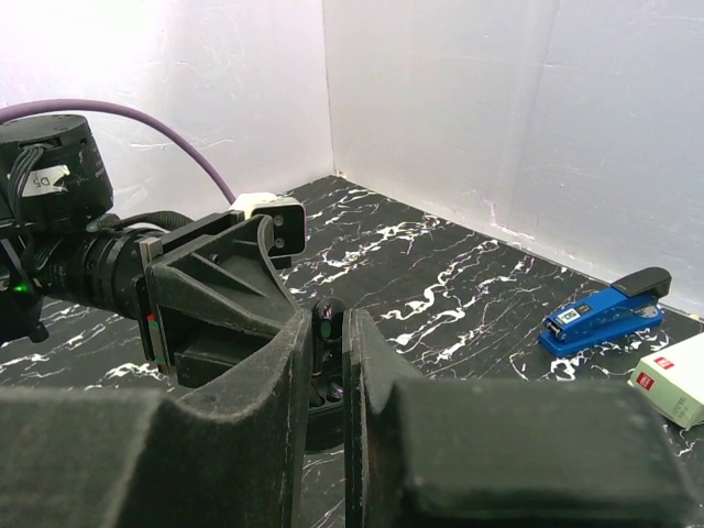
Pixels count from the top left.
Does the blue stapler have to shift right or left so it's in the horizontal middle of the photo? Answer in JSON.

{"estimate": "left"}

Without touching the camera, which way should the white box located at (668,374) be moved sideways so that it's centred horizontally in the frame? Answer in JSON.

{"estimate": "left"}

